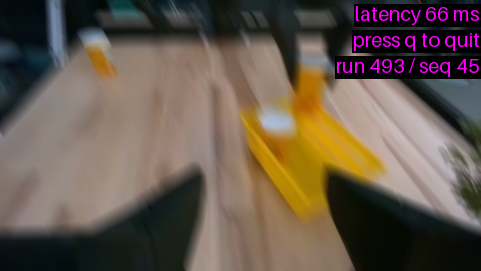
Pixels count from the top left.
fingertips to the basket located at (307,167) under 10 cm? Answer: No.
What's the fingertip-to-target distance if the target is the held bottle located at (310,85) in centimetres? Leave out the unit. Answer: 19.9
